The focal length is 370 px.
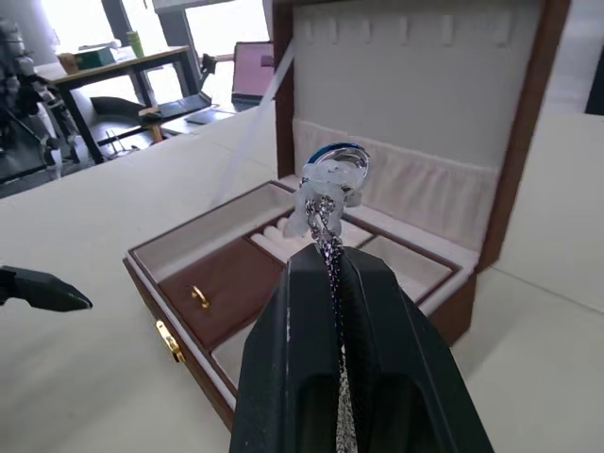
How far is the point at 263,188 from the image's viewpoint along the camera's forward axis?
1.229ft

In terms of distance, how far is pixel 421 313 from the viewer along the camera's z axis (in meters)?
0.070

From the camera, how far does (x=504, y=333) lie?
252 millimetres

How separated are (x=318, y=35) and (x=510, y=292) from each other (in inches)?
10.24

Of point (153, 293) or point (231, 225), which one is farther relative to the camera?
point (231, 225)

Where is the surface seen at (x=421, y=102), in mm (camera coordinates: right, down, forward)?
(84, -87, 253)

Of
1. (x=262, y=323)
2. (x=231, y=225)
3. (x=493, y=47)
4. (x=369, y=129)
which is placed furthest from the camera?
(x=231, y=225)

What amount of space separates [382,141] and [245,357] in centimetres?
25.4

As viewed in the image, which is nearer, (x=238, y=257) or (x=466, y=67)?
(x=466, y=67)

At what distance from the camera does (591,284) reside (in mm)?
273

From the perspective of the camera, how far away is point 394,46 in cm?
25.4

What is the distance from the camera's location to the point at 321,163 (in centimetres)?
11.5

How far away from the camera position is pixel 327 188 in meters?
0.108

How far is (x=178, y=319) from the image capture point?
0.235 meters

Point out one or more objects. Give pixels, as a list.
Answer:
- chain (329, 247)

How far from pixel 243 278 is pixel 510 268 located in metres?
0.220

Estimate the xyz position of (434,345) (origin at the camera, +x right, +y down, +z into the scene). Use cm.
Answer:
(2.3, 2.1, 6.4)

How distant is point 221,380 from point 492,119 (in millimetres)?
215
